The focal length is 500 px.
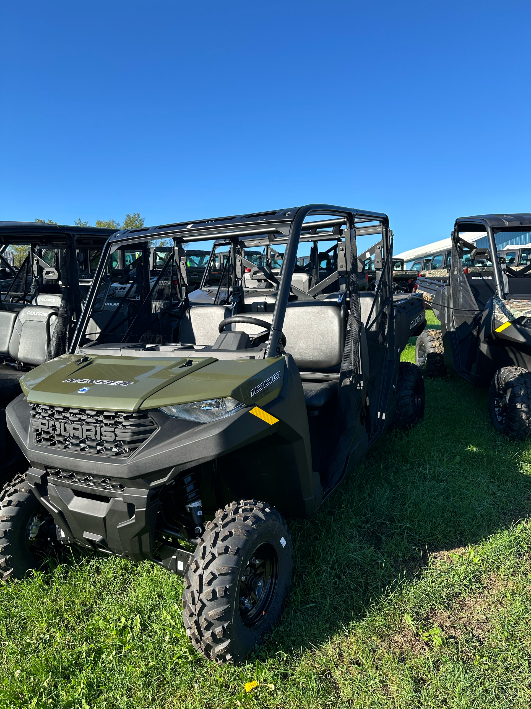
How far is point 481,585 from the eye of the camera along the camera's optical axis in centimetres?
297

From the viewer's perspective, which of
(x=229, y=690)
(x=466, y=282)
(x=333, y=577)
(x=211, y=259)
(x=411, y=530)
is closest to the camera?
(x=229, y=690)

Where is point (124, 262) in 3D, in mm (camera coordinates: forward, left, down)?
(4688, 1324, -863)

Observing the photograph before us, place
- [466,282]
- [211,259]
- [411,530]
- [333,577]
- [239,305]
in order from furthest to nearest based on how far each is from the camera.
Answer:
[466,282] > [211,259] > [239,305] > [411,530] > [333,577]

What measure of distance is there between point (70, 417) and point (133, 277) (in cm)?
229

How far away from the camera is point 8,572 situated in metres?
2.83

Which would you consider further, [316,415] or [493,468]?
[493,468]

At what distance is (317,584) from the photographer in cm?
289

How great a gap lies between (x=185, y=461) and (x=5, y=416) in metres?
1.47

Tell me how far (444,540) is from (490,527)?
1.37 feet

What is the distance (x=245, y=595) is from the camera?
2.41 m

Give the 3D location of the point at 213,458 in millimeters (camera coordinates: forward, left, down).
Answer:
(2156, 226, 451)

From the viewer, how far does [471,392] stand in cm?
674

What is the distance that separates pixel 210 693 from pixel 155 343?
2.32 meters

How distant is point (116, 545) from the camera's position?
230cm

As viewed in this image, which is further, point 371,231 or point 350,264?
point 371,231

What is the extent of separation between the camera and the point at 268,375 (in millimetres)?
2461

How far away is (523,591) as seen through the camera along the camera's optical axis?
2.90 m

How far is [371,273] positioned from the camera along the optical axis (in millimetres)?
6746

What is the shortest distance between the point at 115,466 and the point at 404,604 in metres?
1.80

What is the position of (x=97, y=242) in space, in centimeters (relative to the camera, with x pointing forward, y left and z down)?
(524, 177, -118)

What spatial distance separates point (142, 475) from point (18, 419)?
936 mm
